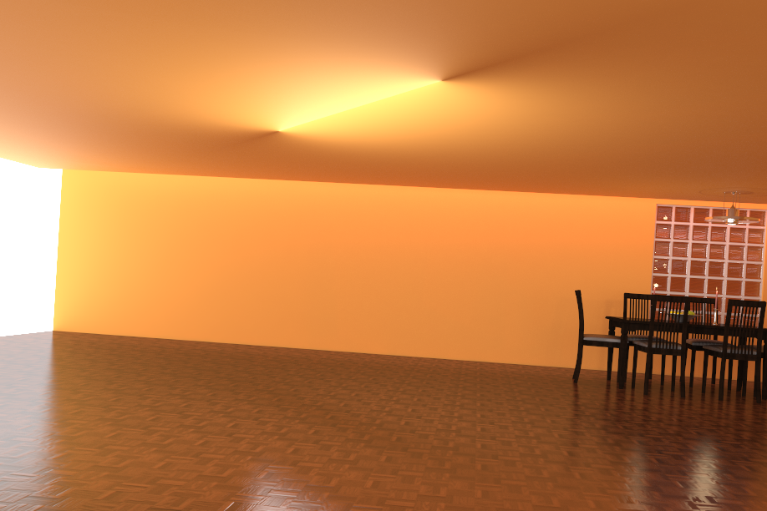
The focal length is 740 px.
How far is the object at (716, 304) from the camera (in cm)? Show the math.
Opposite edges: (716, 286), (715, 324)
Real span ≈ 32.3 cm
Span in the image = √((716 - 715)² + (324 - 286)²) = 38 px
Depth = focal length · real span / span in the image = 740 · 32.3 / 38 = 629.0 cm
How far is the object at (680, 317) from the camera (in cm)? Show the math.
Opposite edges: (664, 317), (697, 317)
Real span ≈ 29.1 cm
Span in the image = 697 - 664 = 33 px
Depth = focal length · real span / span in the image = 740 · 29.1 / 33 = 652.5 cm
